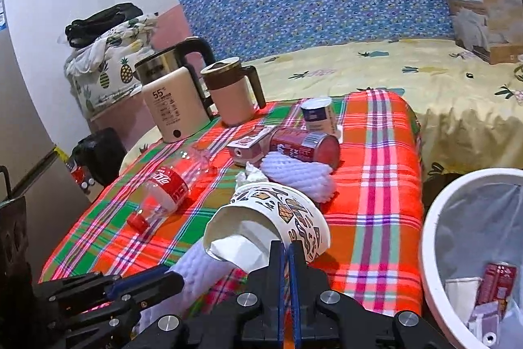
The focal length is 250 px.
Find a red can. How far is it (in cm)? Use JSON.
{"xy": [300, 144], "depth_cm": 29.8}
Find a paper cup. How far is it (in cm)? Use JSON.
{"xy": [263, 212], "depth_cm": 13.8}
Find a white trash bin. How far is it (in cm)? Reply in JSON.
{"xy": [486, 218], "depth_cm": 23.9}
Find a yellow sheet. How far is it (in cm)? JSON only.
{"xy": [472, 129], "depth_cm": 48.5}
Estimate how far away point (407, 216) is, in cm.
22.5
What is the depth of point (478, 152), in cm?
50.1
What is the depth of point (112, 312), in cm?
11.8
